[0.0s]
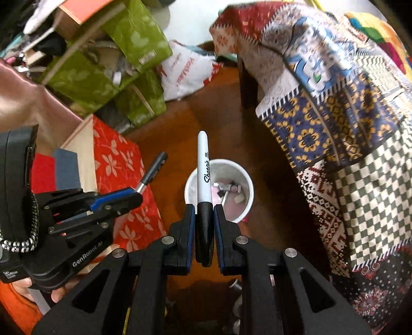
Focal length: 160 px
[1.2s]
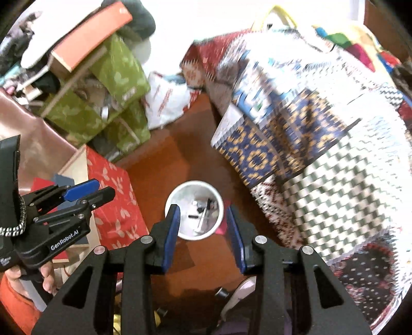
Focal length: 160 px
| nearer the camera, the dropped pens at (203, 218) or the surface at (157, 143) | the dropped pens at (203, 218) |
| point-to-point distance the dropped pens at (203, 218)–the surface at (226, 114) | 44.5 centimetres |
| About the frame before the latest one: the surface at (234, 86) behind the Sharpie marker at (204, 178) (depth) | 59.1 centimetres |
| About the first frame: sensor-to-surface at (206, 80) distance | 74.6 centimetres |
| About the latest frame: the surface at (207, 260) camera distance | 58.2 centimetres |
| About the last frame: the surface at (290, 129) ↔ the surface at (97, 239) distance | 55.3 centimetres |
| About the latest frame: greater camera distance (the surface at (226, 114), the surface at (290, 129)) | the surface at (226, 114) |
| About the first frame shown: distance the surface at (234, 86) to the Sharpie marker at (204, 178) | 75.6 centimetres |
